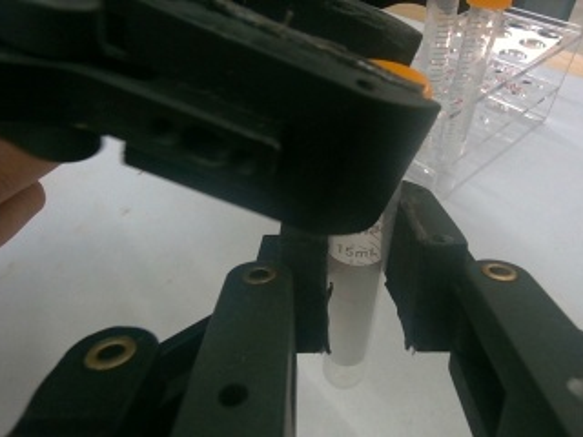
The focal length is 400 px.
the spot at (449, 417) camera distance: 16.0 centimetres
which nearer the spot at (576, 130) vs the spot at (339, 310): The spot at (339, 310)
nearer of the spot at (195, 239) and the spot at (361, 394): The spot at (361, 394)
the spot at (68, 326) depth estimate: 20.9 centimetres
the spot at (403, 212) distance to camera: 9.9 centimetres
